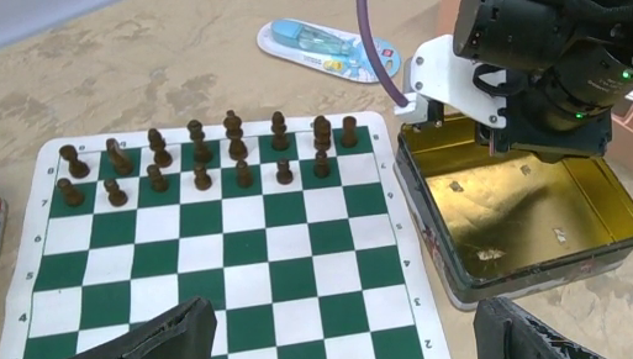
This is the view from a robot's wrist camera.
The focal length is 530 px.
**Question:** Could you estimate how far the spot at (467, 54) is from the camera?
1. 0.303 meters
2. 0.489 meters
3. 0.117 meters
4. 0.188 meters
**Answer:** 1.

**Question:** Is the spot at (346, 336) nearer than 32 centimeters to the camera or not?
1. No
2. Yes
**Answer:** 1.

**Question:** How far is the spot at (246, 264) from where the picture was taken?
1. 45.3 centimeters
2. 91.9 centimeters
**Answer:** 1.

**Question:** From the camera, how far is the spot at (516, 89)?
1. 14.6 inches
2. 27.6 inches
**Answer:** 1.

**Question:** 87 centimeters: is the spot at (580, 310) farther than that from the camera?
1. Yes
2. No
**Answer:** 2.

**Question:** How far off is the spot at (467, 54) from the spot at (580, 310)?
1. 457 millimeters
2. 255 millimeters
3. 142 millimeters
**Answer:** 2.

